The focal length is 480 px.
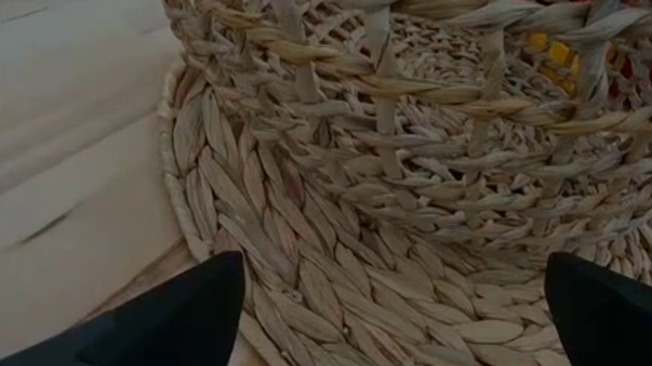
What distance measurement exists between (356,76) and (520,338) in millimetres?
148

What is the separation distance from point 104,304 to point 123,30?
6.60 inches

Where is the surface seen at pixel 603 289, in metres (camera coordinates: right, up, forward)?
(0.050, -0.019, 0.082)

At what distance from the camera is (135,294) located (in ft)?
0.60

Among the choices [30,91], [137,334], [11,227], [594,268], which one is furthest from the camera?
[30,91]

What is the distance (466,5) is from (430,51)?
234 mm

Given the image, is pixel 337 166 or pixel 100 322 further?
pixel 337 166

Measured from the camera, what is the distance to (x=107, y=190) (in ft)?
0.68

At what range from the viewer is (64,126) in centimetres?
22.2

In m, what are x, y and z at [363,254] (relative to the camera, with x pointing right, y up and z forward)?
(0.018, -0.033, 0.221)

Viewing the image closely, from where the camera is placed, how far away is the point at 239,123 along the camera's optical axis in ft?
0.81

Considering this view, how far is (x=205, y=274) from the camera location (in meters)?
0.09

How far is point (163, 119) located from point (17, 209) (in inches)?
2.91

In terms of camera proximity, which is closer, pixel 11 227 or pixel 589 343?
pixel 589 343

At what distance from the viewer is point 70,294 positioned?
176 millimetres

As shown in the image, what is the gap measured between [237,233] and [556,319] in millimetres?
139

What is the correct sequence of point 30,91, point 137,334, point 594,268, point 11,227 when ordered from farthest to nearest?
point 30,91 → point 11,227 → point 594,268 → point 137,334

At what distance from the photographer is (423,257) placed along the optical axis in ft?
0.75

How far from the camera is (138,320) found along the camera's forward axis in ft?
0.24

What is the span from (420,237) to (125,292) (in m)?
0.13

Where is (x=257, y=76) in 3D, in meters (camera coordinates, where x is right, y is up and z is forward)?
(-0.024, 0.038, 0.176)

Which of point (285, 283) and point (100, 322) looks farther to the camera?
point (285, 283)

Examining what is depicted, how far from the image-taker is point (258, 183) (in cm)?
22.8
